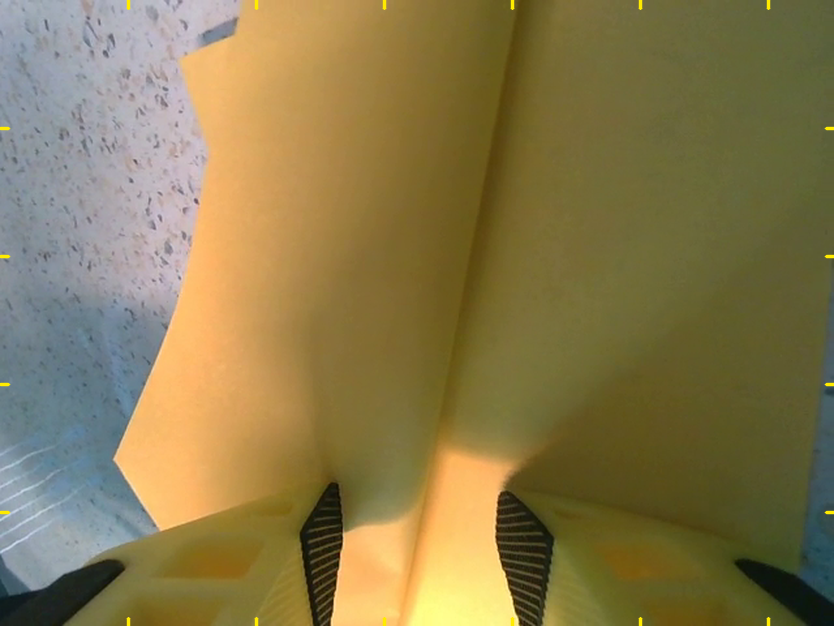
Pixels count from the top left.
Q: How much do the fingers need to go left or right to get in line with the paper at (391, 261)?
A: That's 0.6 cm left.
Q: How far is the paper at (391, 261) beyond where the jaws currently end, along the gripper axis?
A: Roughly 1.0 cm.
